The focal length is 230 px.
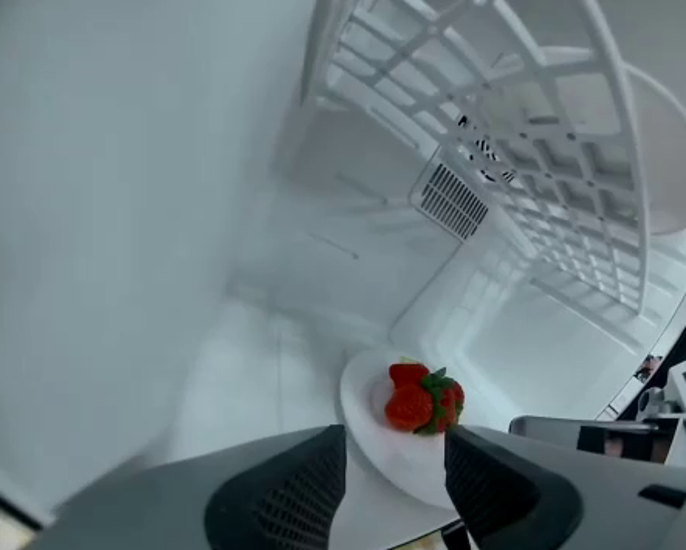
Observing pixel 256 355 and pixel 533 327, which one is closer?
pixel 256 355

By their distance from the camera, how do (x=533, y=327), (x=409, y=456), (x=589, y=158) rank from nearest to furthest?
1. (x=589, y=158)
2. (x=409, y=456)
3. (x=533, y=327)

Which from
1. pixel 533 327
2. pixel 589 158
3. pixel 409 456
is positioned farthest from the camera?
pixel 533 327

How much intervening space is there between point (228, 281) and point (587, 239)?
304mm

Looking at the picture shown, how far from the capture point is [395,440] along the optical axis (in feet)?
0.41

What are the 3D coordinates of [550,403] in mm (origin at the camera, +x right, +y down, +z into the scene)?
(253, 156, 190)

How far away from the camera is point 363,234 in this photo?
0.751ft

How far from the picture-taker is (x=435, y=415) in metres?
0.14

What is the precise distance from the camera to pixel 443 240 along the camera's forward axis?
0.25 meters

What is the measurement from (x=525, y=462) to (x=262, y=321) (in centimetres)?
19.7

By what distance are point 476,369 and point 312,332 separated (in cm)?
26.1

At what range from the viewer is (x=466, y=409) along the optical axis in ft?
0.66

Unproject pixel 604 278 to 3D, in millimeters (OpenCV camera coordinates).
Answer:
(271, -8, 154)

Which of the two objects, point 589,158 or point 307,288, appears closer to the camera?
point 589,158

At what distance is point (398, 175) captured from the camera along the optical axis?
214 millimetres

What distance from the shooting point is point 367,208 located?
0.22 metres

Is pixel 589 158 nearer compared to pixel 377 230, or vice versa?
pixel 589 158

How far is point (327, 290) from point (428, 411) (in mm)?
150

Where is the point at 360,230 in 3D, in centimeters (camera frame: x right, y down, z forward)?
(1.6, -4.3, 22.7)

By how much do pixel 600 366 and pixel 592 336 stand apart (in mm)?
38

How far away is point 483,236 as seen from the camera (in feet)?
0.85

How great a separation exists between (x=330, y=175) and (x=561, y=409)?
0.37 meters

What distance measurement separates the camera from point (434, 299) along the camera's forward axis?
0.914 feet
